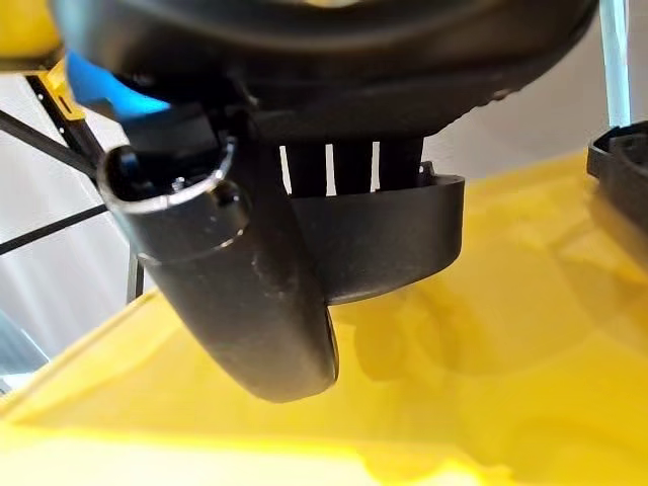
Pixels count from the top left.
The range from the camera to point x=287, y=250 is 2.4 in.
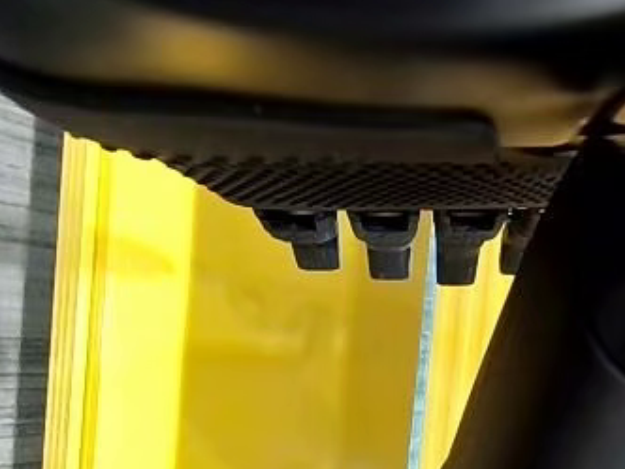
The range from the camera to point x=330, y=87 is 2.5 in.
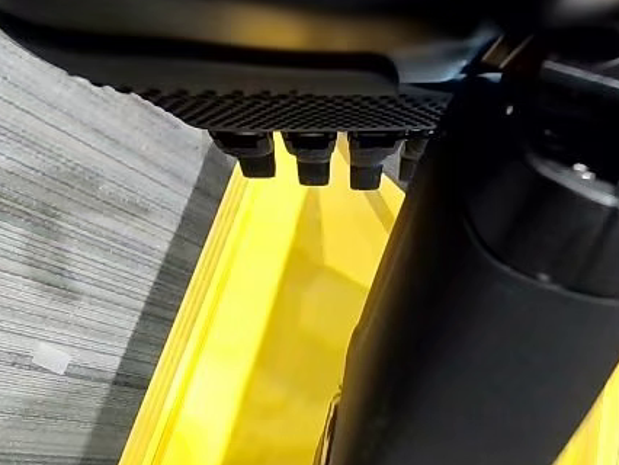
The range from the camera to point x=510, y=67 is 2.3 in.
